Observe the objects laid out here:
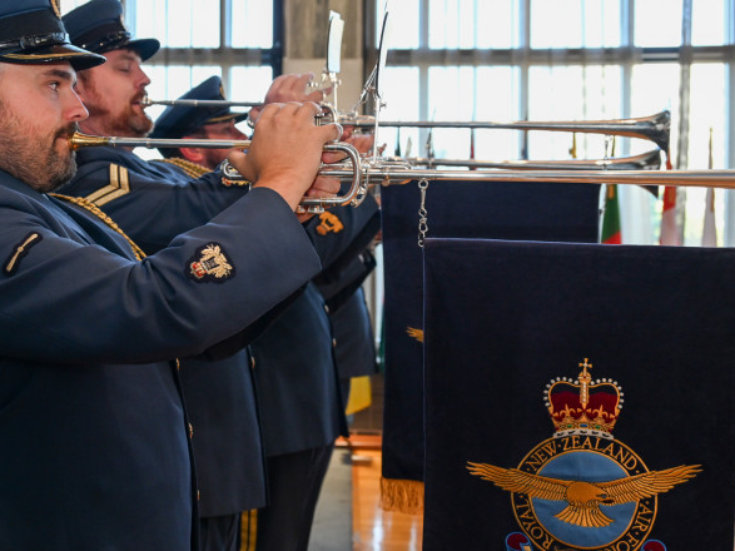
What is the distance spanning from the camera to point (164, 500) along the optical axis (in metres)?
1.30

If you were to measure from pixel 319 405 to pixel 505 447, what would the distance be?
94 centimetres

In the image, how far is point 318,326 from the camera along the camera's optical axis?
8.95 feet

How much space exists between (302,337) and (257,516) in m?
0.47

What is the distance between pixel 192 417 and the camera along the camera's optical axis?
79.4 inches

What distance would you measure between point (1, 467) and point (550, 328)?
93 cm

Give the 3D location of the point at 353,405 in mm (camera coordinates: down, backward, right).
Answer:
(696, -5517, -74)

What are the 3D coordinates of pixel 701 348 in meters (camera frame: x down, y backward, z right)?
(0.12, -1.73, 0.56)

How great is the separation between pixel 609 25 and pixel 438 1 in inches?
39.5

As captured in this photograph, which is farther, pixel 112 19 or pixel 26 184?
pixel 112 19

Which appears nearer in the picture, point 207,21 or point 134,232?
point 134,232

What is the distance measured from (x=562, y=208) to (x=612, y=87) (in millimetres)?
3666

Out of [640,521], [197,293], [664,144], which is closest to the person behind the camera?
[197,293]

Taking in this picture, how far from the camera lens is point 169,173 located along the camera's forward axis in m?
2.35

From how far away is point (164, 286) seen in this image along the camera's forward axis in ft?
3.67

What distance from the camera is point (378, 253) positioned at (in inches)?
240

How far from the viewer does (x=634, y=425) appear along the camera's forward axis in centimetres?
173

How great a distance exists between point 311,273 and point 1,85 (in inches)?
19.0

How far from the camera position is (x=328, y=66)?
174cm

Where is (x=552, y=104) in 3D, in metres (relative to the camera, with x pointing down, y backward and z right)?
(-1.00, -6.01, 1.08)

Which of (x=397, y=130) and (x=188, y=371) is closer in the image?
(x=188, y=371)

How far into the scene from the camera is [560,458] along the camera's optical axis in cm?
173

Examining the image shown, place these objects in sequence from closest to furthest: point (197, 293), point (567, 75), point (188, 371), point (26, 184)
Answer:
point (197, 293) < point (26, 184) < point (188, 371) < point (567, 75)
